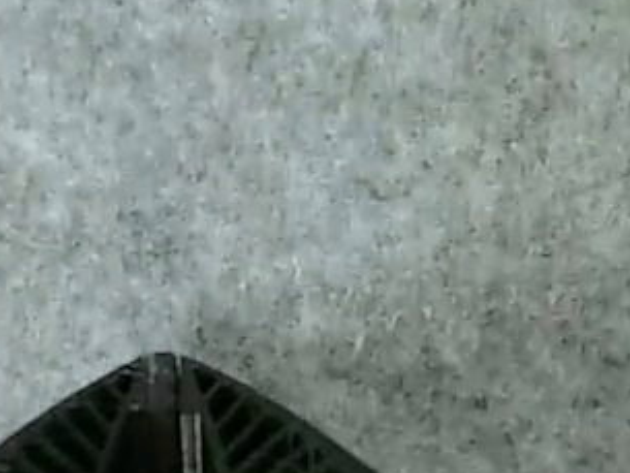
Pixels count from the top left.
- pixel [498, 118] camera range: 5.5 inches
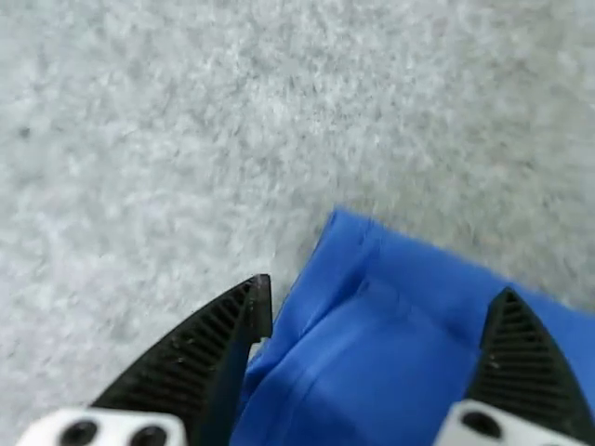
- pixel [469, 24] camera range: 5.2 inches
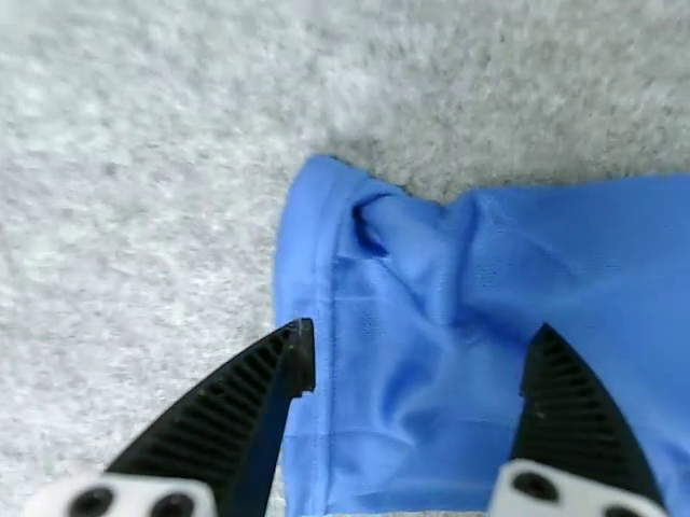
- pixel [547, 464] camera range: 3.2 inches
